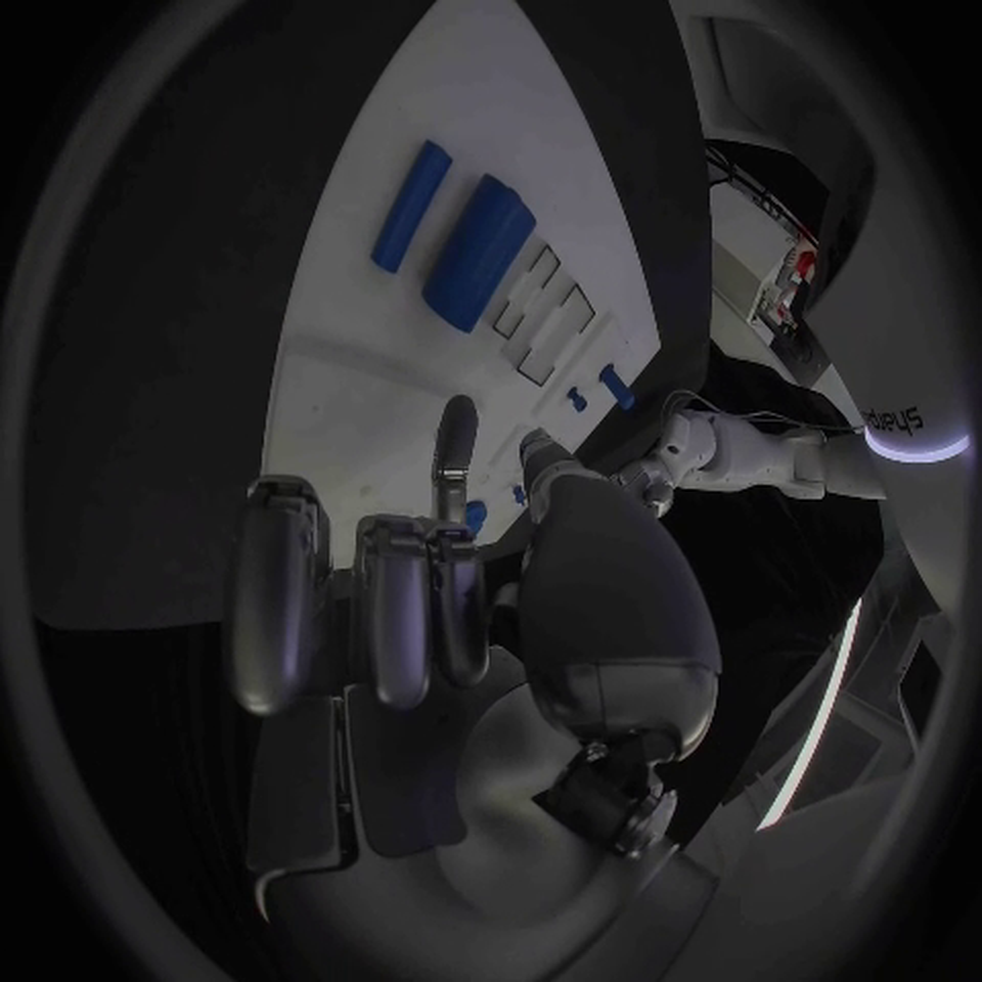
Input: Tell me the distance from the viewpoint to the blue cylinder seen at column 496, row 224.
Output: 104 mm.
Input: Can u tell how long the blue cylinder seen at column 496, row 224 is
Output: 61 mm.
